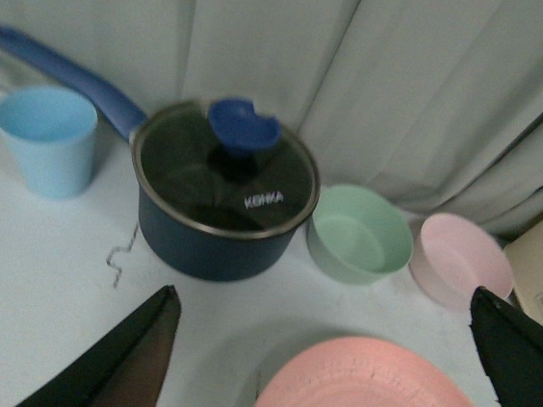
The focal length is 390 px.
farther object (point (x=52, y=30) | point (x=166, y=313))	Point (x=52, y=30).
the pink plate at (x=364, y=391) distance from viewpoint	33 centimeters.
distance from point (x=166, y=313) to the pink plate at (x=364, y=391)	29 centimeters.
